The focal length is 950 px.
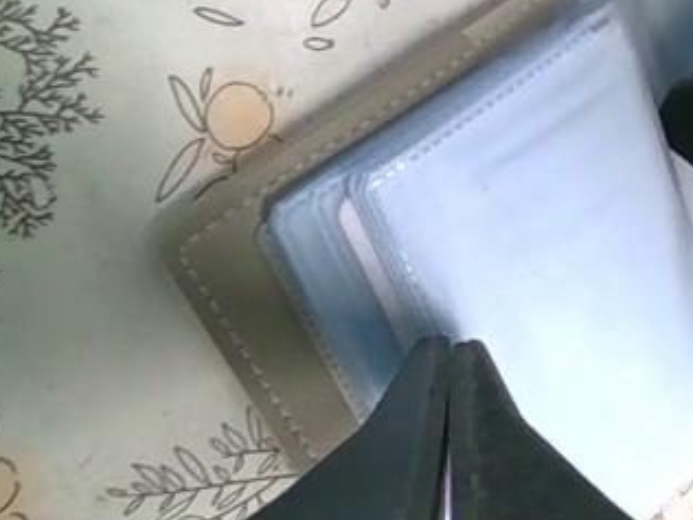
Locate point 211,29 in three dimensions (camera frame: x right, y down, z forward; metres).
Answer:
(-0.018, -0.032, 0.132)

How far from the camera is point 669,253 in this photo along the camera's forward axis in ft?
0.567

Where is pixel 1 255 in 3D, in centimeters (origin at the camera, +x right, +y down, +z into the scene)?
(-4.3, -0.1, 12.7)

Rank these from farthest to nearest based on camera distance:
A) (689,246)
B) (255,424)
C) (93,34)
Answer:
(689,246)
(255,424)
(93,34)

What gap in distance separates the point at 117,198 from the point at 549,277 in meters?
0.072

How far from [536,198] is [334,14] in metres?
0.044

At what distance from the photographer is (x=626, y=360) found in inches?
6.82

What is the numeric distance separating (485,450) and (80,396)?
6.5cm

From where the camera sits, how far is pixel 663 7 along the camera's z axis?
0.164 metres

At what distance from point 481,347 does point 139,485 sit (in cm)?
5.4

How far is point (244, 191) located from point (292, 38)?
23 millimetres

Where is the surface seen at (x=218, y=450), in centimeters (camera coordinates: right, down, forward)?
(-1.9, 2.9, 14.8)

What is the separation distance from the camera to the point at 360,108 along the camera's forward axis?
0.146 m

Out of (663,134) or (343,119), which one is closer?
(343,119)

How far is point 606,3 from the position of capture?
0.505ft

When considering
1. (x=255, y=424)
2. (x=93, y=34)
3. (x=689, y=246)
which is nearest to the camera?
(x=93, y=34)

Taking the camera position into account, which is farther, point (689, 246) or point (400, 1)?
point (689, 246)

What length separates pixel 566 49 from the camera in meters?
0.150

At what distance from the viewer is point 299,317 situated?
149mm

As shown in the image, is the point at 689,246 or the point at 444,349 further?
the point at 689,246

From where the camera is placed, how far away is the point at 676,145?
16.7 centimetres

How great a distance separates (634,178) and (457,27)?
0.043 metres

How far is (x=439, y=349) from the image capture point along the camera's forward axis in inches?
5.41
